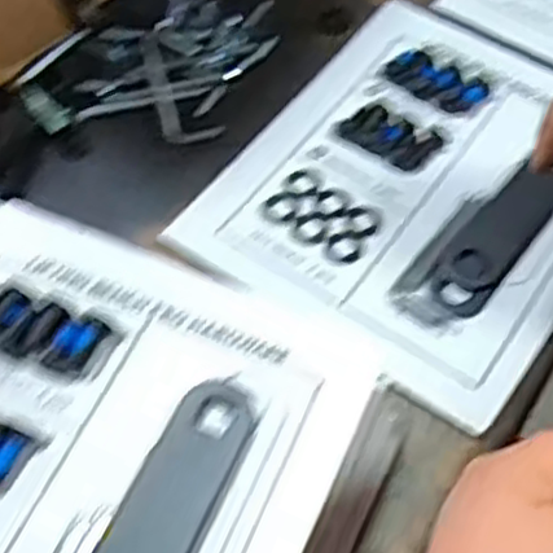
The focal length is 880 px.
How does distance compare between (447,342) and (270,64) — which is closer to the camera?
(447,342)

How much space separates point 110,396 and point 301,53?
274 mm

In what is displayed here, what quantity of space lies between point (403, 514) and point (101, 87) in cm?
29.7

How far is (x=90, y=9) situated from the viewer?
0.503 meters

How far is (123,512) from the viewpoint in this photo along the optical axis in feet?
1.085

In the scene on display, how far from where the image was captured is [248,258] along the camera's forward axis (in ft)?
1.482

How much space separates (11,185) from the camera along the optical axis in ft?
1.581

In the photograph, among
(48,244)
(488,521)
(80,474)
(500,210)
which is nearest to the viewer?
(488,521)

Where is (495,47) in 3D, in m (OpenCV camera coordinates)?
(0.134, -0.140, 0.521)

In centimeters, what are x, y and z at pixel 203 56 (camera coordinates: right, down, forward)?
(-4.4, -13.3, 52.8)

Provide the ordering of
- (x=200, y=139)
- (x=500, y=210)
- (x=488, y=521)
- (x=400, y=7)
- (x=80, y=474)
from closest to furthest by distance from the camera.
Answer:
(x=488, y=521)
(x=80, y=474)
(x=500, y=210)
(x=200, y=139)
(x=400, y=7)

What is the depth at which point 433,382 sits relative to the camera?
1.351ft

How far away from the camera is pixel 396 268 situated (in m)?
0.446

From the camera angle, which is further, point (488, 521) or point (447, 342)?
point (447, 342)

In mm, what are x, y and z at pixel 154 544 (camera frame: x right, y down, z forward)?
(-42, 94, 324)

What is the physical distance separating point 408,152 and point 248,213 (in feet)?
0.313

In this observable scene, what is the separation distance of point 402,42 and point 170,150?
0.519 ft

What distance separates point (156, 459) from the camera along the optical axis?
1.118 ft

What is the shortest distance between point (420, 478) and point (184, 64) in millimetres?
281

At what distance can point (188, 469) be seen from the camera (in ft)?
1.109

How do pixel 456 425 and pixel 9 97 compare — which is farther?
pixel 9 97

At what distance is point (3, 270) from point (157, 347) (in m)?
0.079

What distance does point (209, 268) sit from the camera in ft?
1.482
